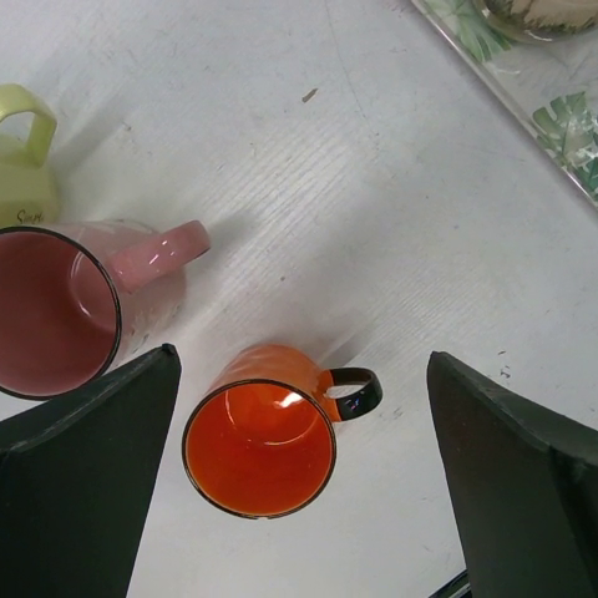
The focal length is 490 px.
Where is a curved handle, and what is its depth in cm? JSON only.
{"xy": [148, 261], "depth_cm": 24.0}
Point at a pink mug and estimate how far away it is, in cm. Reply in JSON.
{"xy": [51, 304], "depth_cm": 30.2}
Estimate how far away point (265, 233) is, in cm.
34.0
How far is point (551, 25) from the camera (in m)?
0.257
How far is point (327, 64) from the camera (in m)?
0.318
